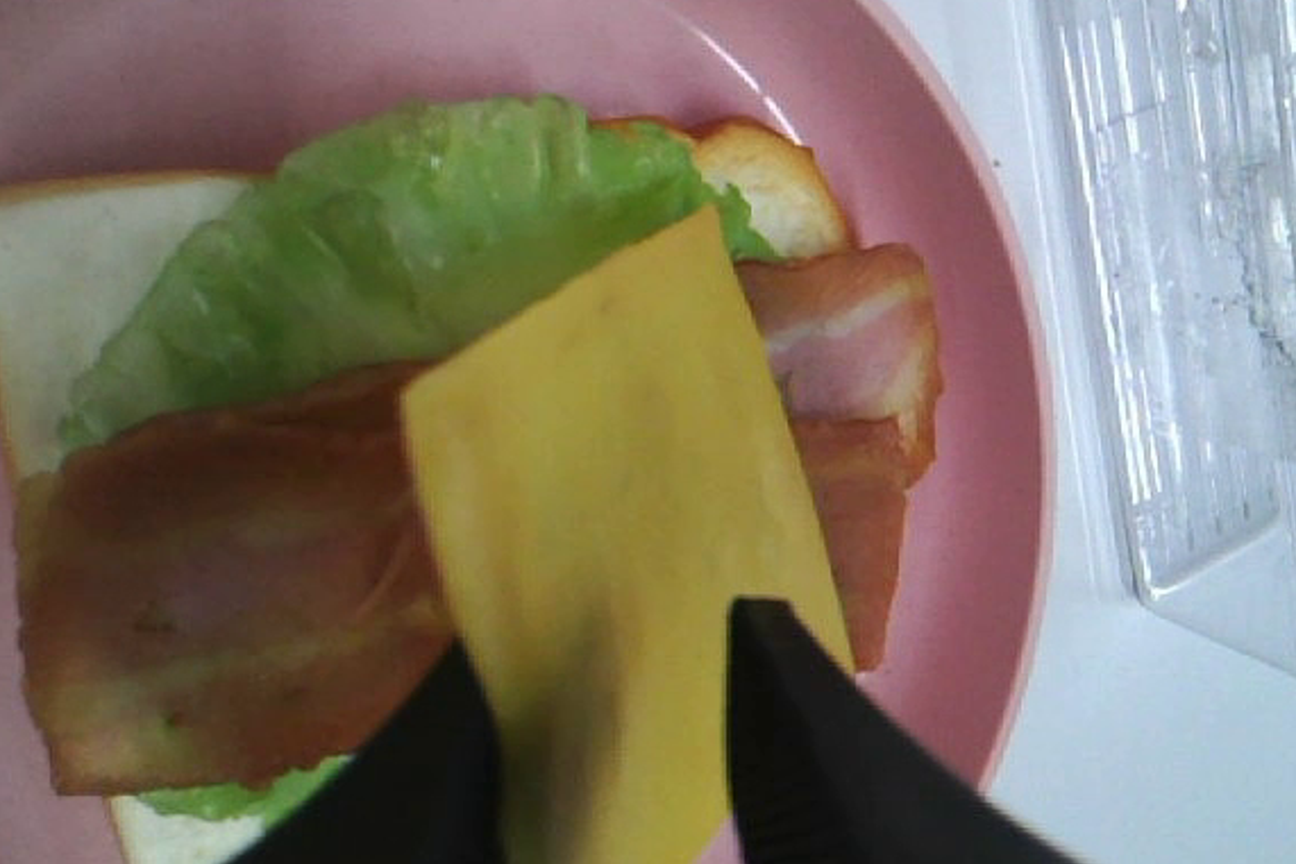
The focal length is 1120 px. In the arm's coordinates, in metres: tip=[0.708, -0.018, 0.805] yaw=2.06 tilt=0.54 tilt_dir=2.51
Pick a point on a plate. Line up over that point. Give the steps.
Plate: at (91, 30)
Spot straight below the gripper: (623, 681)
Error right in the picture ~ -0.044 m
Error up in the picture ~ 0.072 m
Picture right, in the arm's axes = (cos(yaw), sin(yaw)) = (cos(2.06), sin(2.06)) = (-0.470, 0.883)
Picture up, in the arm's axes = (-sin(yaw), cos(yaw)) = (-0.883, -0.470)
Move = error right * picture right + error up * picture up = -0.044 * (-0.470, 0.883) + 0.072 * (-0.883, -0.470) = (-0.043, -0.073) m
Goal = tip + move = (0.708, -0.018) + (-0.043, -0.073) = (0.665, -0.091) m
Distance to move = sqrt((-0.043)**2 + (-0.073)**2) = 0.085 m
Already lined up (within 0.02 m)? 0.085 >= 0.02, so no
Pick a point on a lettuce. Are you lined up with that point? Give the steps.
Lettuce: at (418, 223)
Spot straight below the gripper: (623, 681)
Error right in the picture ~ -0.008 m
Error up in the picture ~ 0.049 m
Picture right, in the arm's axes = (cos(yaw), sin(yaw)) = (cos(2.06), sin(2.06)) = (-0.470, 0.883)
Picture up, in the arm's axes = (-sin(yaw), cos(yaw)) = (-0.883, -0.470)
Move = error right * picture right + error up * picture up = -0.008 * (-0.470, 0.883) + 0.049 * (-0.883, -0.470) = (-0.040, -0.030) m
Goal = tip + move = (0.708, -0.018) + (-0.040, -0.030) = (0.668, -0.048) m
Distance to move = sqrt((-0.040)**2 + (-0.030)**2) = 0.050 m
Lined up (within 0.02 m)? 0.050 >= 0.02, so no
